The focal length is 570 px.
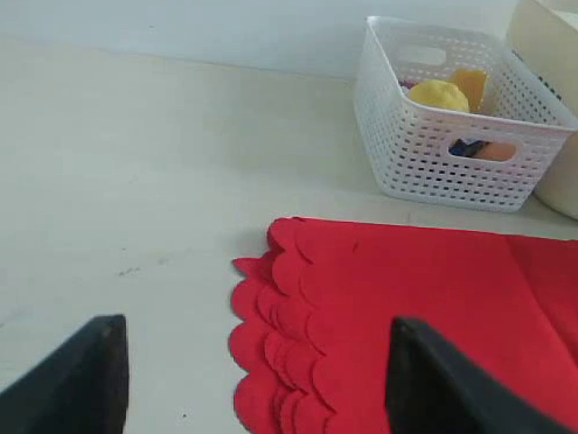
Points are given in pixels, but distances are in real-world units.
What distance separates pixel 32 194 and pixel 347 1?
15.68 inches

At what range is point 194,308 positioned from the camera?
35.2cm

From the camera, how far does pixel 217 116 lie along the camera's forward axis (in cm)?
55.7

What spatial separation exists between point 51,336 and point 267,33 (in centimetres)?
43.7

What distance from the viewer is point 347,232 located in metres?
0.419

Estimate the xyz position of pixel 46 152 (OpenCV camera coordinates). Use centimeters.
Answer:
(-19.5, -5.2, 45.4)

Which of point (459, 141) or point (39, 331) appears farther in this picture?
point (459, 141)

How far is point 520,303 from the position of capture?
40.5 centimetres

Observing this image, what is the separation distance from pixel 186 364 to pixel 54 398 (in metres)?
0.245

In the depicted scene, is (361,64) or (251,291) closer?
(251,291)

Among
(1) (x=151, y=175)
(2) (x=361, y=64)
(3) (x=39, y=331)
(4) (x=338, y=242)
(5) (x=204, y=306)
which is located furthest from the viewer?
(2) (x=361, y=64)

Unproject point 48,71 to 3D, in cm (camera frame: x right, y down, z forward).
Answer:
(-24.2, -14.6, 56.6)

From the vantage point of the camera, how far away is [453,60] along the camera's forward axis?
0.631m

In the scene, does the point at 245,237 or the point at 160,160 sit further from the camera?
the point at 160,160

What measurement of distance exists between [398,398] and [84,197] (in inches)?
13.90

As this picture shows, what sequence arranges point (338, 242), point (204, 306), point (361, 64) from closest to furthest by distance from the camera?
point (204, 306)
point (338, 242)
point (361, 64)

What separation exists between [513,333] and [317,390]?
14.5cm

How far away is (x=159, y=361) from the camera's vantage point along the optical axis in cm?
31.7

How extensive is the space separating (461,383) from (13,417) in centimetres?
6.5

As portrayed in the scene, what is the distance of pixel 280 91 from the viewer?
627 millimetres

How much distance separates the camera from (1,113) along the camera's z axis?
1.598 feet

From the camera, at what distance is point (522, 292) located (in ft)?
1.357

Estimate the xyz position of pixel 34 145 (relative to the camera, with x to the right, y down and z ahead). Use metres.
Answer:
(-0.208, -0.059, 0.459)
